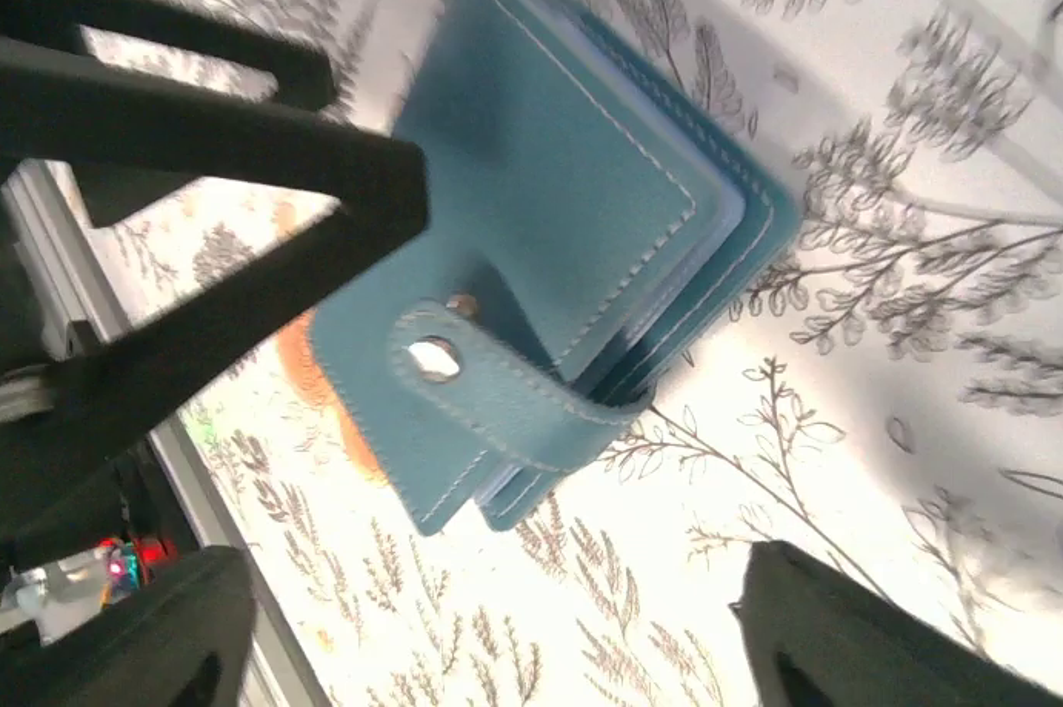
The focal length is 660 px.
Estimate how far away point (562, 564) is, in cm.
15.7
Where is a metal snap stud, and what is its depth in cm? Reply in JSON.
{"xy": [431, 352], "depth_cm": 12.3}
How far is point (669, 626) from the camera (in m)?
0.138
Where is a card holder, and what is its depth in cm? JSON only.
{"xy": [499, 341], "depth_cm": 11.9}
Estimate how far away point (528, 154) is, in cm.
11.5
